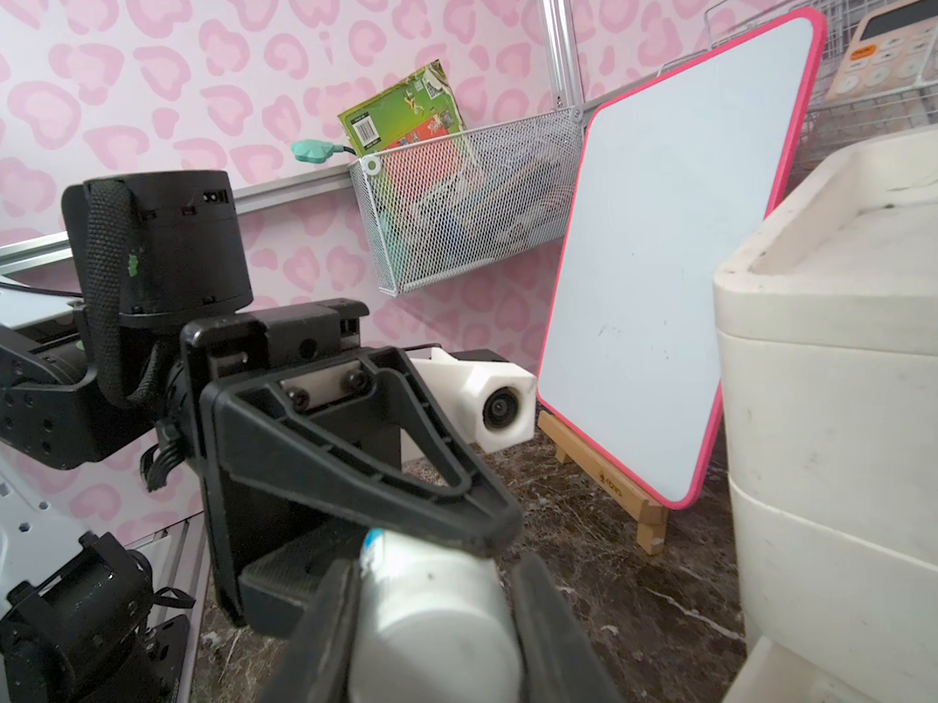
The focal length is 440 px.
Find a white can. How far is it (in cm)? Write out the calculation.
Pixel: (437, 659)
Edge pixels: (357, 626), (516, 641)
Size in pixels = sqrt((516 - 357)**2 + (641 - 626)**2) = 160 px
Physical size ~ 2.8 cm
Distance from the camera = focal length * physical size / size in pixels = 440 * 2.8 / 160 = 7.7 cm
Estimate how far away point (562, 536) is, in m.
0.427
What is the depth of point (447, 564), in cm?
8.9
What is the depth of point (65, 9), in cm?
52.3
